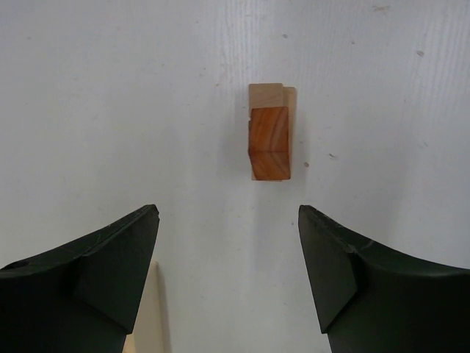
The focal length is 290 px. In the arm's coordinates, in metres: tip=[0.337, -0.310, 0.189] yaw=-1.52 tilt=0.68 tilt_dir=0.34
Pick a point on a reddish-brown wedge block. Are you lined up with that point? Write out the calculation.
Reddish-brown wedge block: pixel (268, 148)
Where the gripper would land if lowered vertically: (254, 174)
Offset right in the picture ≈ 0.011 m
Offset up in the picture ≈ 0.022 m
Picture right, in the arm's axes = (cos(yaw), sin(yaw)) = (cos(-1.52), sin(-1.52)) = (0.051, -0.999)
Picture up, in the arm's axes = (-sin(yaw), cos(yaw)) = (0.999, 0.051)
Move = offset right · picture right + offset up · picture up = 0.011 · (0.051, -0.999) + 0.022 · (0.999, 0.051) = (0.023, -0.010) m
Target = tip + move = (0.337, -0.310) + (0.023, -0.010) = (0.360, -0.320) m
Length of the move = √(0.023² + (-0.010)²) = 0.025 m
Lined up (within 0.02 m)? 0.025 ≥ 0.02, so no
